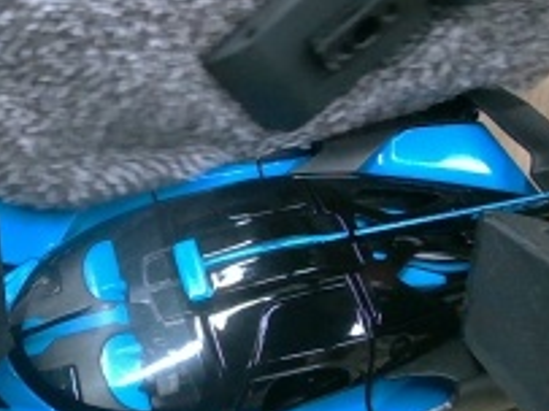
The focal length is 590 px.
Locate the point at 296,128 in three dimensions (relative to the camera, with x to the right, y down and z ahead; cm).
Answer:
(0.4, -1.6, 12.2)

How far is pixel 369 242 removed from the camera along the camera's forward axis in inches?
4.22

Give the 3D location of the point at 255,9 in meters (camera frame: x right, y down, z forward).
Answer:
(-0.004, -0.037, 0.110)

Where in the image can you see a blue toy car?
[215,342]

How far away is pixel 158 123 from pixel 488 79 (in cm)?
7.2

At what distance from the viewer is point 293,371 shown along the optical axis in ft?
0.314

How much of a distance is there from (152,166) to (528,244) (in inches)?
2.56

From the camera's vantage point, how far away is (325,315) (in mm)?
99

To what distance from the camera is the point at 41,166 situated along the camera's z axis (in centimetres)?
10.0

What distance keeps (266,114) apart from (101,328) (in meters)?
0.052

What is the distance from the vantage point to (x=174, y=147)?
0.375 ft

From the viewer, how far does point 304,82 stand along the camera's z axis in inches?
4.51

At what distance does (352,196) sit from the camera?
0.117 meters

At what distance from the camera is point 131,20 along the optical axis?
9.9 centimetres

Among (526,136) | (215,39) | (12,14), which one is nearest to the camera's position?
(12,14)

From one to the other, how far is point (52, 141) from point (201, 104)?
0.029 m

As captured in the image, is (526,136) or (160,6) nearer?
(160,6)
